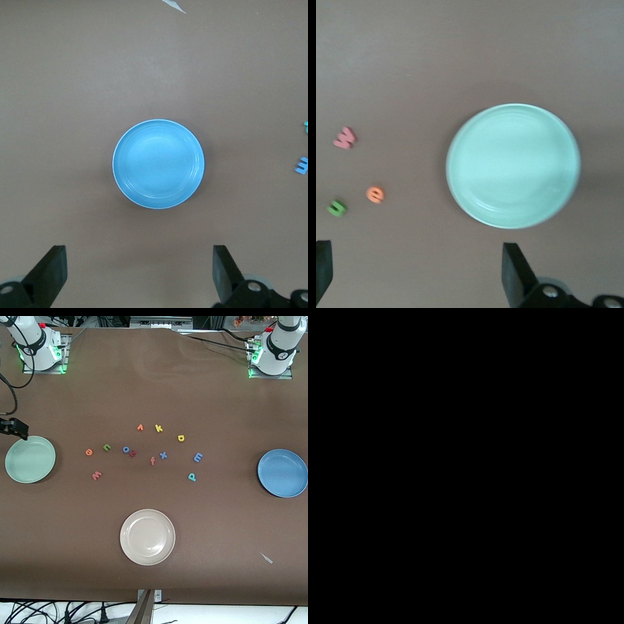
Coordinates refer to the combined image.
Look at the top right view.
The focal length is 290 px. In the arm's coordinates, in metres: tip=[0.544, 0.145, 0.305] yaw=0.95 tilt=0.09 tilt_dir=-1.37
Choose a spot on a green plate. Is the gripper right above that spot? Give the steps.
Green plate: pixel (512, 165)
Where the gripper would land: (441, 145)
Offset right in the image ≈ 0.112 m
Offset up in the image ≈ -0.031 m
Image right, in the arm's axes = (cos(yaw), sin(yaw)) = (cos(0.95), sin(0.95)) = (0.582, 0.813)
Image up, in the arm's axes = (-sin(yaw), cos(yaw)) = (-0.813, 0.582)
Move = offset right * image right + offset up * image up = 0.112 * (0.582, 0.813) + (-0.031) * (-0.813, 0.582) = (0.090, 0.073) m
New position = tip + move = (0.544, 0.145) + (0.090, 0.073) = (0.634, 0.218) m
Length of the move = sqrt(0.090^2 + 0.073^2) = 0.116 m
Lined up (within 0.02 m)? 0.116 >= 0.02, so no
